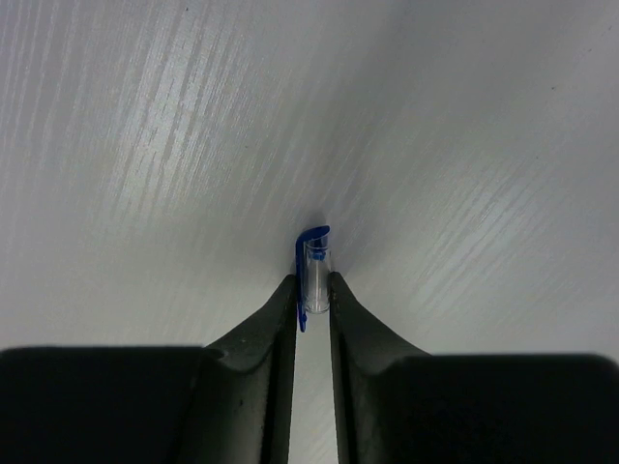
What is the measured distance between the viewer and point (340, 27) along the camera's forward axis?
107 mm

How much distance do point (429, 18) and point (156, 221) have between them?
0.110 m

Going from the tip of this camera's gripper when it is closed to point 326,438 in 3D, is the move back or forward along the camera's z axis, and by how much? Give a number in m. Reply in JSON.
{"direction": "forward", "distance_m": 0.054}

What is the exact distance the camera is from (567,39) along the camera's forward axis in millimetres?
110

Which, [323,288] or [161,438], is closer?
[161,438]

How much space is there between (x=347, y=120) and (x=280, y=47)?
29mm

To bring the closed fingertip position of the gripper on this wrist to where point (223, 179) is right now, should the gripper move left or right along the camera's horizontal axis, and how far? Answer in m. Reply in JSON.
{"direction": "left", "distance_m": 0.029}

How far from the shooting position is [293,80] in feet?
0.372

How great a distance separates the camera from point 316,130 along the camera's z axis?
121 millimetres

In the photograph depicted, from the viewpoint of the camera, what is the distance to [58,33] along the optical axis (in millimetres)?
106

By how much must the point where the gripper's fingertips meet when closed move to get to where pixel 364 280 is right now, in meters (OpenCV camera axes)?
(0.021, 0.000, 0.002)

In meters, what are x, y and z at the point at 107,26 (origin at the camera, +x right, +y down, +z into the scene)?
(-0.058, -0.058, 0.105)

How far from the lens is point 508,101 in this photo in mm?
118

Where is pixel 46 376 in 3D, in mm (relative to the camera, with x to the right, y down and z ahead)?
(-24, 13, 34)

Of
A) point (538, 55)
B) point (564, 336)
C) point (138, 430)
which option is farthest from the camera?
point (564, 336)

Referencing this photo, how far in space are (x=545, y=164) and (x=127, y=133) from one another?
0.140 m

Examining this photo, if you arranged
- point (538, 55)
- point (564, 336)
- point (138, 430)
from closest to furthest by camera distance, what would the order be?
point (138, 430), point (538, 55), point (564, 336)

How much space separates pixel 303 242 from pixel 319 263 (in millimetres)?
10

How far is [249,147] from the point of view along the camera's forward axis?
12.3 cm

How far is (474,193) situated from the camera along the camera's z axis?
133mm

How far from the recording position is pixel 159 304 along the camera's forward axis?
0.507ft

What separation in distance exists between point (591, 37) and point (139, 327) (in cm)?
19.0

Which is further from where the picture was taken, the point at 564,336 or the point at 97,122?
the point at 564,336

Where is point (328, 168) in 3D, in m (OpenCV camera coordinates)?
(0.005, -0.022, 0.127)

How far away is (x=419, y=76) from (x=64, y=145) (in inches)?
4.50

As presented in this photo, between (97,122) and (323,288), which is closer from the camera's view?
(97,122)

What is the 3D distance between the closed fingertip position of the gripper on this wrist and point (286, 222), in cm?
2.7
